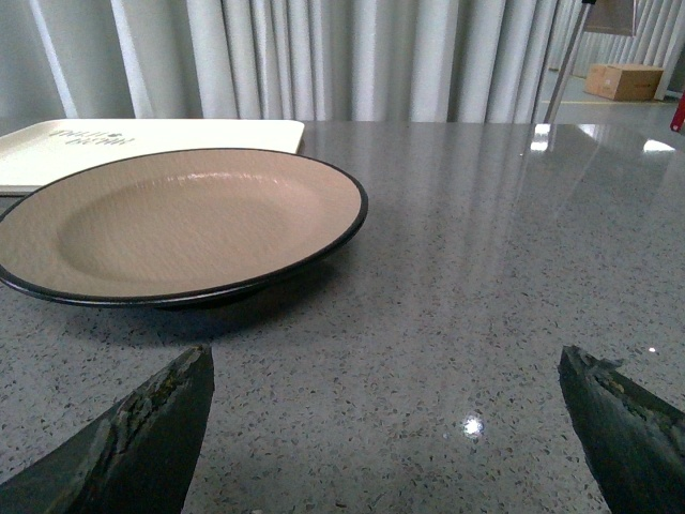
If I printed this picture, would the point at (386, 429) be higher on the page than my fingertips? no
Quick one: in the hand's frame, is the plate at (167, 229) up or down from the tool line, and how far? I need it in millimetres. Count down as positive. 62
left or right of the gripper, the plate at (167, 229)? left
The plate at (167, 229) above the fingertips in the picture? yes
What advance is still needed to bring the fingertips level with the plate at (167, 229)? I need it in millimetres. 197
